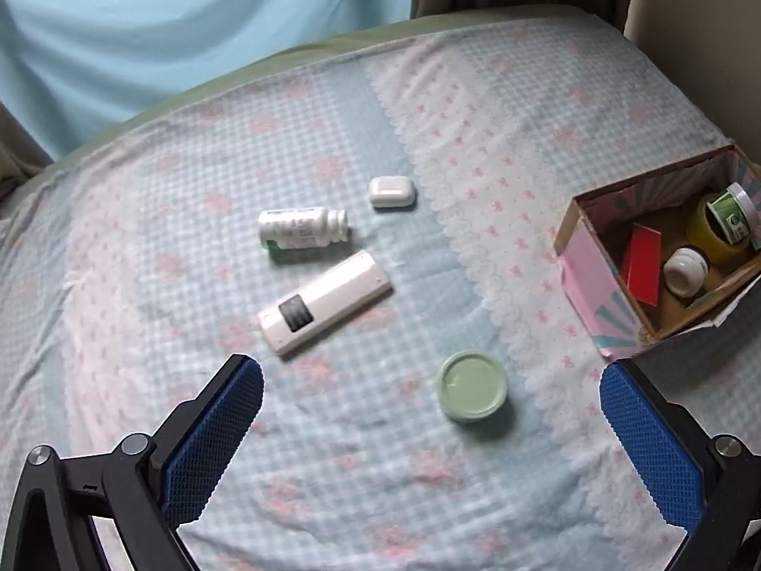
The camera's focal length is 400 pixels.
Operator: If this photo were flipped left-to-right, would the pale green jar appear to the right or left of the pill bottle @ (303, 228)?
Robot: Left
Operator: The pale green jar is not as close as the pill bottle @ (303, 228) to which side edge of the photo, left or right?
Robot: Left
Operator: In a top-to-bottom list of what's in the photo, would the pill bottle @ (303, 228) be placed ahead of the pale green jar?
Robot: Yes
